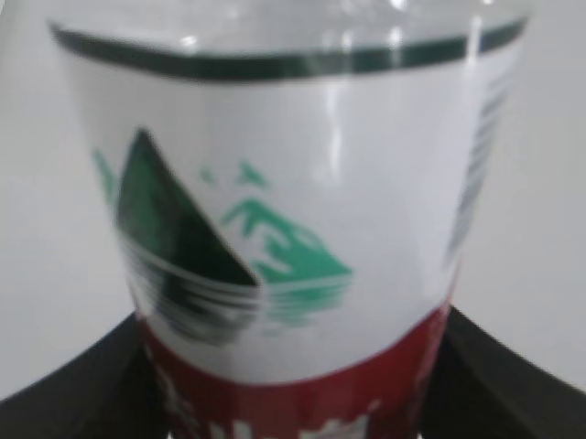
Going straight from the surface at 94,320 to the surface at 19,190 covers 13 centimeters.
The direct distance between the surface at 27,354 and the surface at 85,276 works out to 7 centimeters.
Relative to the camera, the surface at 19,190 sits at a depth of 37 centimeters.
